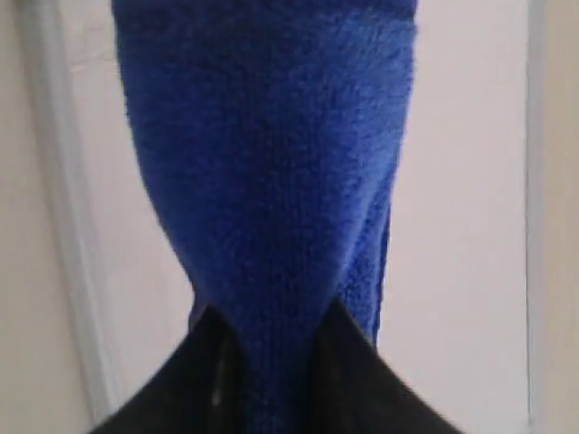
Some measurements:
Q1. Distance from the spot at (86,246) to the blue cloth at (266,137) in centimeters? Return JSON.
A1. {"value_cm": 16.6}

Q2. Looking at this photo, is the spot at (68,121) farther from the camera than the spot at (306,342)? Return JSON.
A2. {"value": true}

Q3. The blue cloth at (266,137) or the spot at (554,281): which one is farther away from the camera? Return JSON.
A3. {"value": "spot at (554,281)"}

